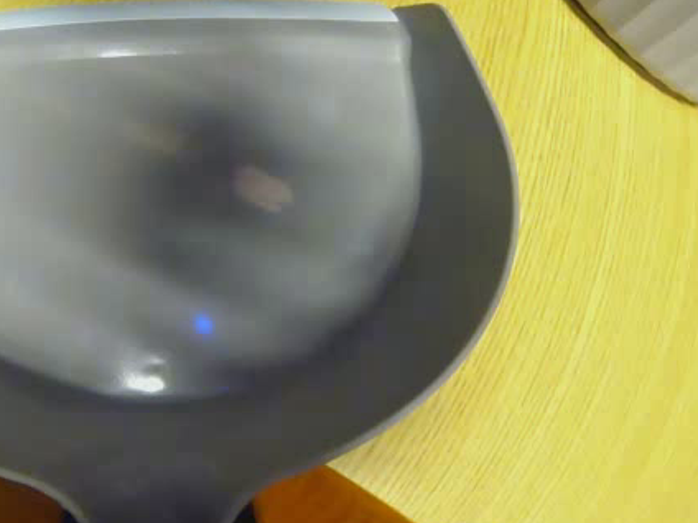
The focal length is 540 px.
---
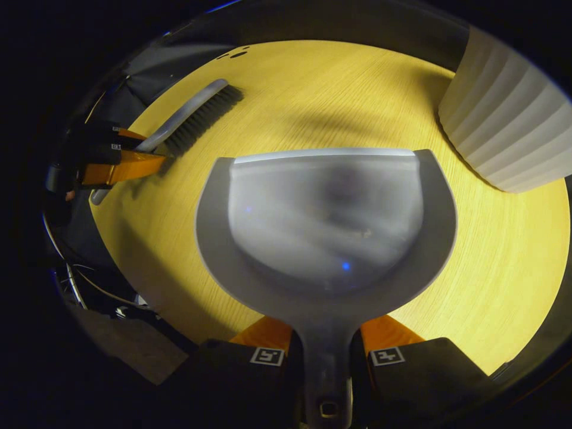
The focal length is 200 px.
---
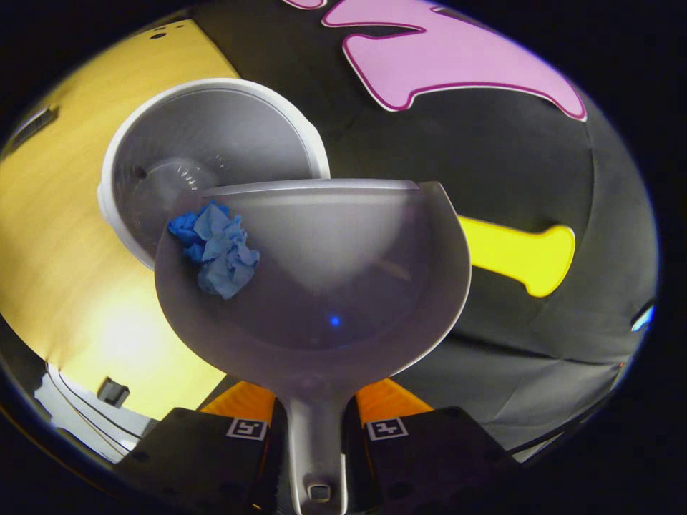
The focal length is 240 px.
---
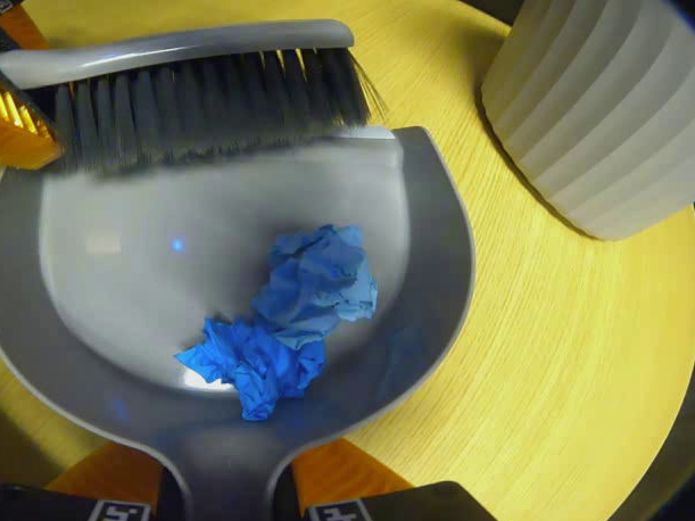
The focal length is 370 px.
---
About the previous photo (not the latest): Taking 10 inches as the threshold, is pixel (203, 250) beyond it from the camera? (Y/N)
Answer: N
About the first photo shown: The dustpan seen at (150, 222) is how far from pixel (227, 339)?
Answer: 1.8 inches
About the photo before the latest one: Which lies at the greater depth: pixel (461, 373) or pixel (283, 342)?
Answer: pixel (461, 373)
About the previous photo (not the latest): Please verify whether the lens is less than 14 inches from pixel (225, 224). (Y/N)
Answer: Y
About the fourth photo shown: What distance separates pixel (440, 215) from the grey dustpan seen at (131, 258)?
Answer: 5.6 inches
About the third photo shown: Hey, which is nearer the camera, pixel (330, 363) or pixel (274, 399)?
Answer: pixel (274, 399)
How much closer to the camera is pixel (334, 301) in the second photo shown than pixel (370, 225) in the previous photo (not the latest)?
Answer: 2.0 inches
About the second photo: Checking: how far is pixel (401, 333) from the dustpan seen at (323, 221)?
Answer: 4.4 inches
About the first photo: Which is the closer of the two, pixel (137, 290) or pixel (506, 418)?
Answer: pixel (137, 290)
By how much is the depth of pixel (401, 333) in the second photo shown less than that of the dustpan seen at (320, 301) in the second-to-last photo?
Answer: 3.5 inches
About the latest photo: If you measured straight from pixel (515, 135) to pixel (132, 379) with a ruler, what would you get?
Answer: 10.4 inches
